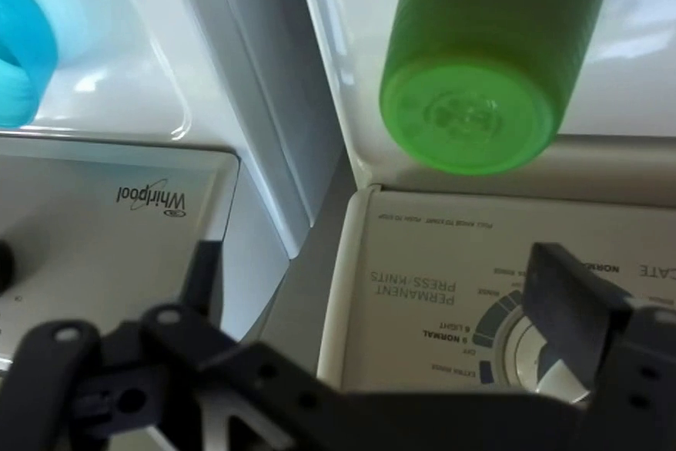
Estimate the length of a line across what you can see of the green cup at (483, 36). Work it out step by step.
True size ≈ 6.4 cm
Endpoints: (395, 15), (582, 60)
Size in pixels = √((582 - 395)² + (60 - 15)²) = 192 px
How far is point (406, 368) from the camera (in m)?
0.315
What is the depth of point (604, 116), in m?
0.287
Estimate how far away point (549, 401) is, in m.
0.093
